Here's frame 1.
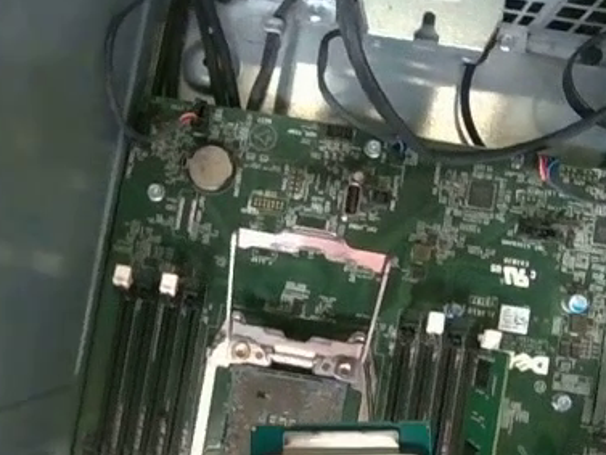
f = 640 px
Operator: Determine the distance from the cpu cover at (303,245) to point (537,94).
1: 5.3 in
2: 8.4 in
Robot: 1: 5.3 in
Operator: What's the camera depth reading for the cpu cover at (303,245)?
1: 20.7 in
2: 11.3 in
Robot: 2: 11.3 in
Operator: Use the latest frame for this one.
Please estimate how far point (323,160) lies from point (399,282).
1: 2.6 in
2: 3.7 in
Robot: 1: 2.6 in
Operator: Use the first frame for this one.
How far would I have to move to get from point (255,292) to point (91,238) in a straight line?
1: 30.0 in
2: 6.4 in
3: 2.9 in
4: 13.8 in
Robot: 3: 2.9 in
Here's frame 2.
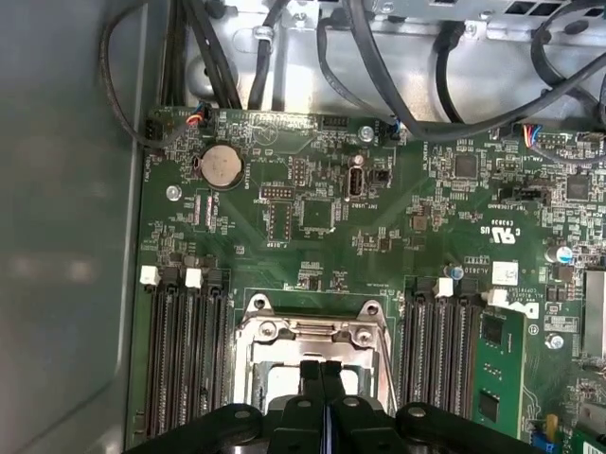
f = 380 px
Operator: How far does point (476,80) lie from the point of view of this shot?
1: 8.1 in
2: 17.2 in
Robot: 1: 8.1 in
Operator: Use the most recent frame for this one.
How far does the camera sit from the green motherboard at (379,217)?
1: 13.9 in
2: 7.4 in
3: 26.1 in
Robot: 2: 7.4 in
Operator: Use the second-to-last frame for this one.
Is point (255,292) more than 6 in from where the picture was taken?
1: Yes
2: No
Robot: 1: Yes
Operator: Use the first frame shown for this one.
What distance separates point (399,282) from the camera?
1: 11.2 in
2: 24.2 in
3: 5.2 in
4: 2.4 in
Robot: 1: 11.2 in
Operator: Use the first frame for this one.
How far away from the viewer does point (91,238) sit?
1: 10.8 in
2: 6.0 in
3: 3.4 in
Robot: 1: 10.8 in
